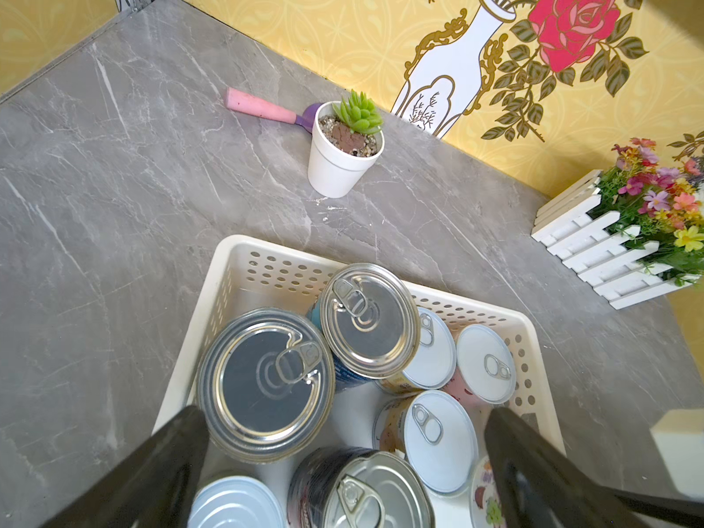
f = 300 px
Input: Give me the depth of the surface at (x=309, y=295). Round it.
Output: about 32 cm
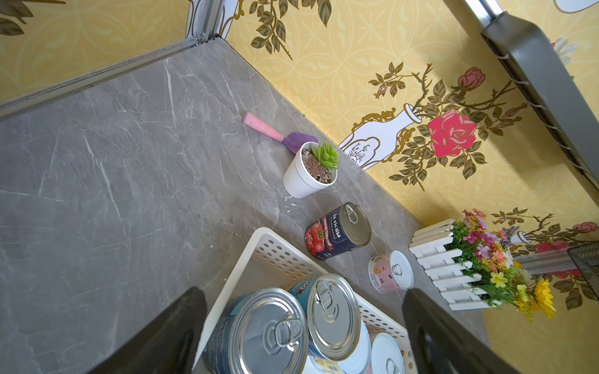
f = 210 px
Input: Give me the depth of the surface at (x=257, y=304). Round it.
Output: about 21 cm
